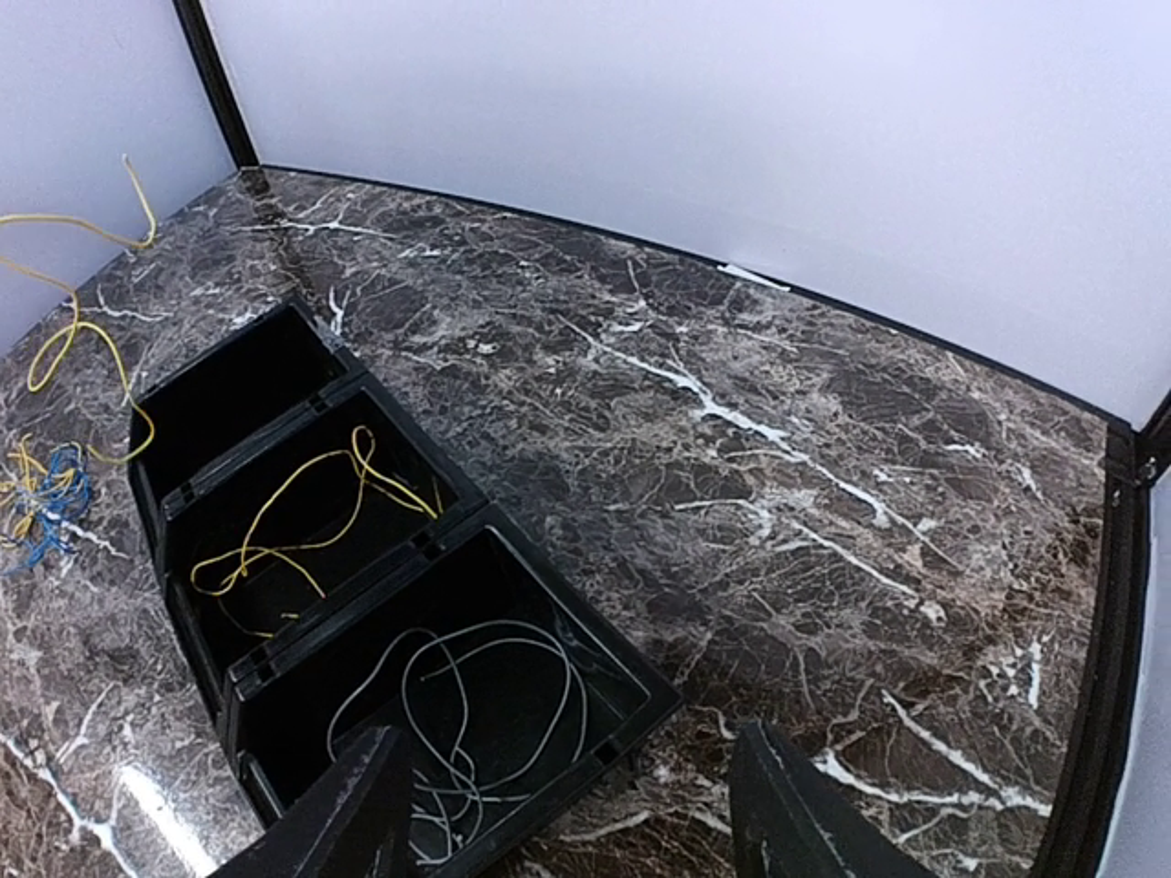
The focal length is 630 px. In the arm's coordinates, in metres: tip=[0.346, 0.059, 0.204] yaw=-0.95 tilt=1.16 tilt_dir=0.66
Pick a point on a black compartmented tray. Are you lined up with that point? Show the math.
Black compartmented tray: at (489, 575)
Spot straight below the gripper: (605, 842)
Offset right in the image ≈ -0.050 m
Offset up in the image ≈ 0.117 m
Image right, in the arm's axes = (cos(yaw), sin(yaw)) = (cos(-0.95), sin(-0.95)) = (0.582, -0.813)
Image up, in the arm's axes = (-sin(yaw), cos(yaw)) = (0.813, 0.582)
Move = offset right × image right + offset up × image up = -0.050 × (0.582, -0.813) + 0.117 × (0.813, 0.582) = (0.066, 0.109) m
Goal = tip + move = (0.346, 0.059) + (0.066, 0.109) = (0.412, 0.168) m
Length of the move = √(0.066² + 0.109²) = 0.127 m
Lined up (within 0.02 m)? 0.127 ≥ 0.02, so no
